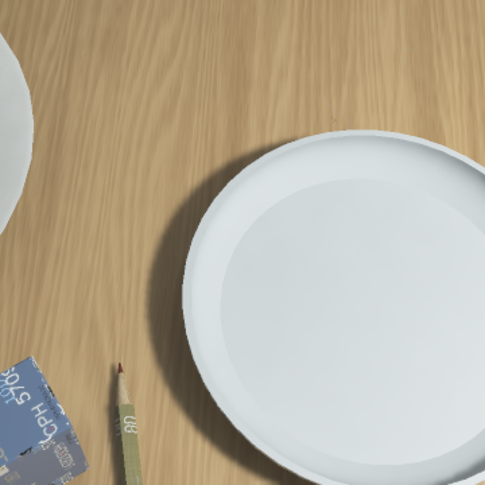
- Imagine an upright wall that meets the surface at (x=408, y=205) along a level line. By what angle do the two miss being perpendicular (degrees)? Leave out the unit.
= 0
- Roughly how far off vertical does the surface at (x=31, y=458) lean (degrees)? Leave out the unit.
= 0
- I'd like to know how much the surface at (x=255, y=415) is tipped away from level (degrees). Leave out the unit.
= 30
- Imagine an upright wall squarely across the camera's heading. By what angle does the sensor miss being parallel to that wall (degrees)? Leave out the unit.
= 64
